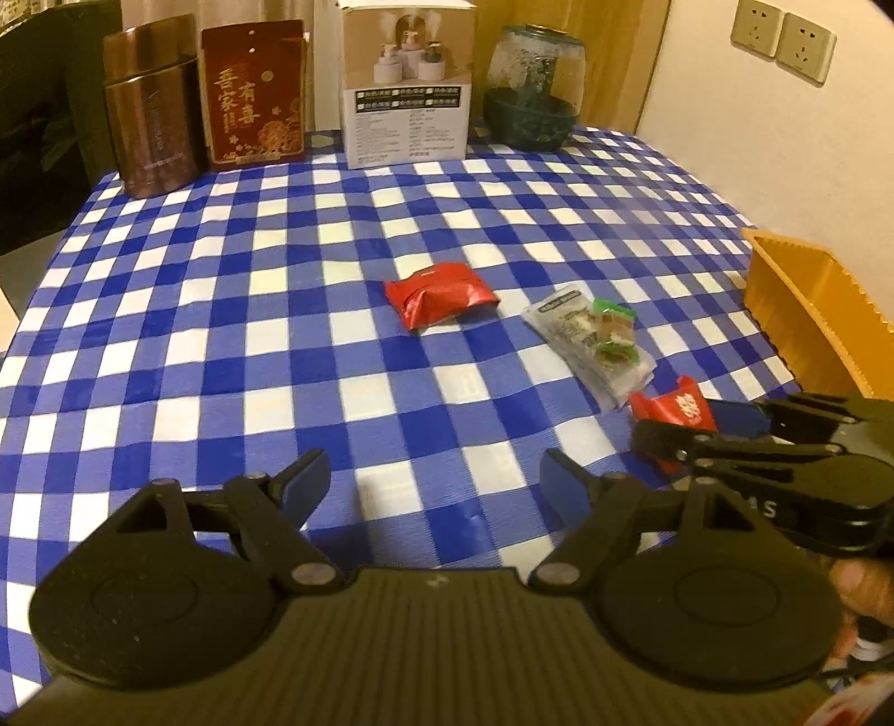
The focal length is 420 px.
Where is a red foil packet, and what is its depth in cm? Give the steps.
Position in the image: (438, 300)
Opposite edges: (394, 308), (482, 278)
Apparent size = √((482 − 394)² + (308 − 278)²) = 93 px
True size ≈ 6.1 cm
Distance = focal length × true size ÷ apparent size = 420 × 6.1 ÷ 93 = 27.5 cm
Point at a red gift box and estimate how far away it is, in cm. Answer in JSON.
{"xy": [254, 94], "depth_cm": 33.9}
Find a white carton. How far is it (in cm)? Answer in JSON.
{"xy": [408, 84], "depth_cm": 35.5}
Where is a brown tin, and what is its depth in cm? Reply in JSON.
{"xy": [150, 113], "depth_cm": 29.3}
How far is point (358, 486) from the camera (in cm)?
19.1
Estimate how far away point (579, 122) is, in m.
0.59
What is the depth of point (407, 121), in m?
0.39
